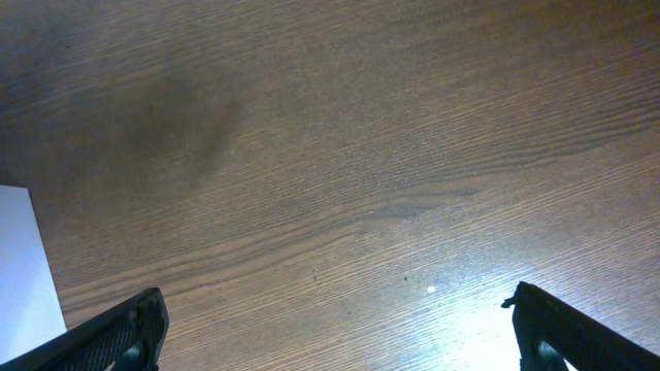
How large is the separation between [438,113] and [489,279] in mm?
140

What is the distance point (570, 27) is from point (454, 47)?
11.0cm

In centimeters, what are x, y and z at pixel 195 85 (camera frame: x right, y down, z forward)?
(-10.6, -8.0, 26.9)

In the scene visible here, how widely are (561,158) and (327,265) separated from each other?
21.6 cm

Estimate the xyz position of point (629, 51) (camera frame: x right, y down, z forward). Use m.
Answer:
(0.268, -0.118, 0.294)

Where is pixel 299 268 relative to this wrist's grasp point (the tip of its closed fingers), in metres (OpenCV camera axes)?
(-0.021, 0.030, 0.163)

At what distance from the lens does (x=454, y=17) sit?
0.289m

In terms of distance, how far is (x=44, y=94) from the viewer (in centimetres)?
26.2

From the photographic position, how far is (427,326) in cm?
25.8

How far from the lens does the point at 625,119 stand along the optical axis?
28.6 centimetres

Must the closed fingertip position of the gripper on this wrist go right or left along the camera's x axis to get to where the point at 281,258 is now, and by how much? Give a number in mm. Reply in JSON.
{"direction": "left", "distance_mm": 35}

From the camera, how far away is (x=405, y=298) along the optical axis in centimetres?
25.9

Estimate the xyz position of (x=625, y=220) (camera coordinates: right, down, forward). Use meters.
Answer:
(0.249, 0.030, 0.276)

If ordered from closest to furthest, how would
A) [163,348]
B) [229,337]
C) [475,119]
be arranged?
[163,348] → [229,337] → [475,119]

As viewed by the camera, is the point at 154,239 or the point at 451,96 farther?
the point at 451,96

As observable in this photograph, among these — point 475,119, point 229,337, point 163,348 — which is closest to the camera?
point 163,348

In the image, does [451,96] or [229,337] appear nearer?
[229,337]

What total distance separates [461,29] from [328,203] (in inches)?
7.49

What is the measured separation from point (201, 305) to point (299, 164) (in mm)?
130

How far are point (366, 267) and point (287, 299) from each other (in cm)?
6.6

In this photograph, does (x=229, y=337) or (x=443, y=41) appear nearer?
(x=229, y=337)

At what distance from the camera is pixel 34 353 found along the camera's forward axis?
0.060 meters

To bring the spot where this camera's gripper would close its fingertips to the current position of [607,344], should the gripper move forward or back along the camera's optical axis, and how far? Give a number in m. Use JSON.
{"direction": "back", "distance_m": 0.034}

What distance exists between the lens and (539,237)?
0.271m

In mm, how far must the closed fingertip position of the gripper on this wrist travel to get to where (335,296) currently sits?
170

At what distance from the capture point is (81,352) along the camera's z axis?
0.061 m

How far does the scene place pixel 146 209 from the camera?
0.840 ft
